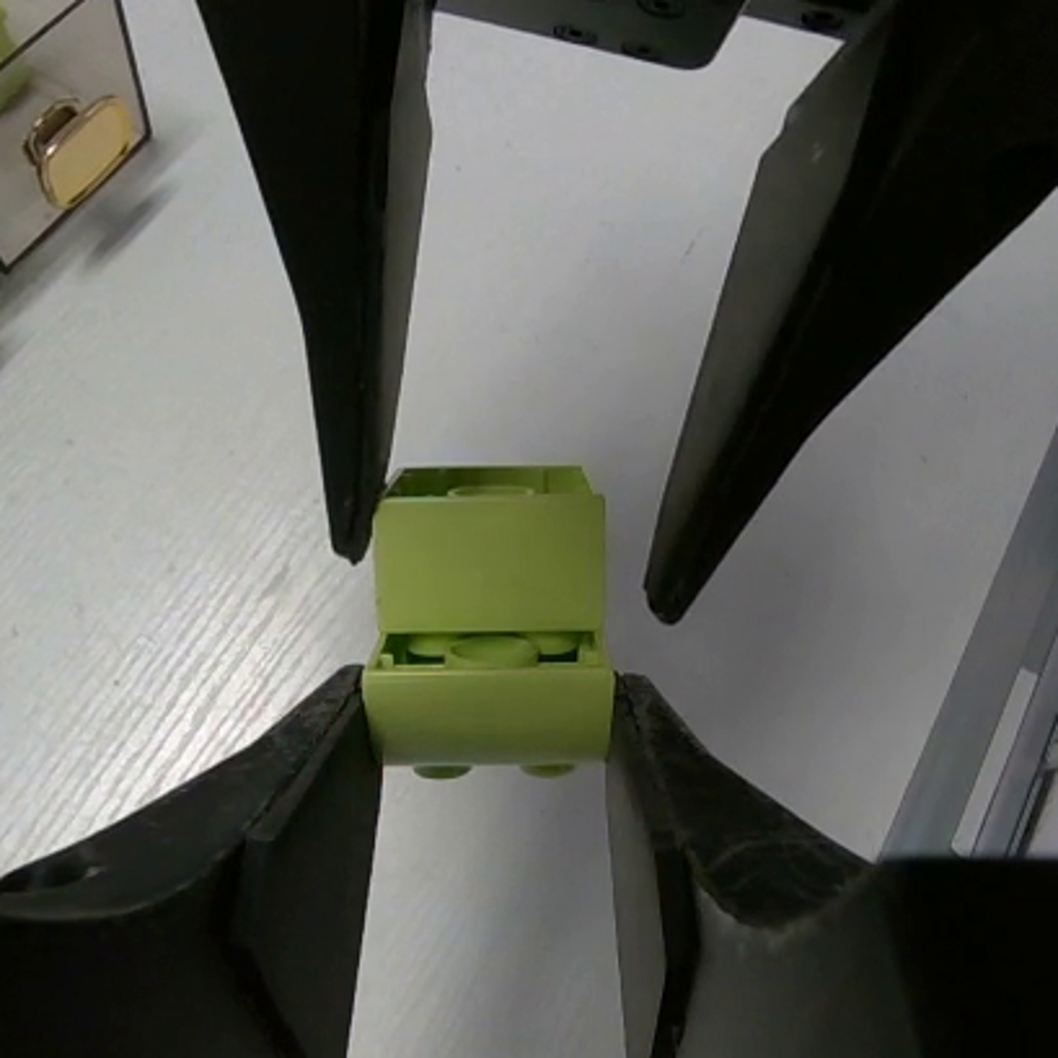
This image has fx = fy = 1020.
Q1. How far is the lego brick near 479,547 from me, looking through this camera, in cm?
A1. 14.1 cm.

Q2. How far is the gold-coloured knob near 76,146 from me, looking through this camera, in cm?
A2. 31.8 cm.

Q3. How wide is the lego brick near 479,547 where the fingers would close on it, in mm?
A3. 32 mm.

